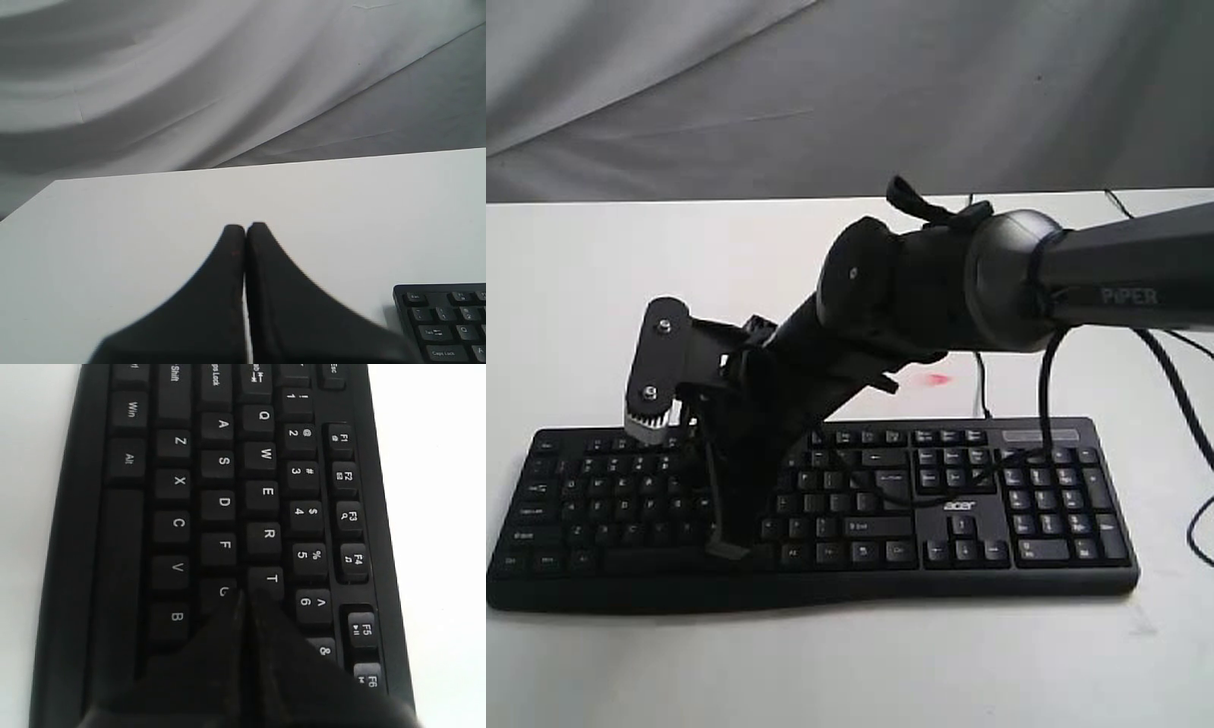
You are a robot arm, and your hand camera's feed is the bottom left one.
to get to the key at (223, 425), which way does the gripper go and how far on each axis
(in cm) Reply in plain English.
Approximately 0.9 cm to the left, 5.9 cm up and 7.3 cm forward.
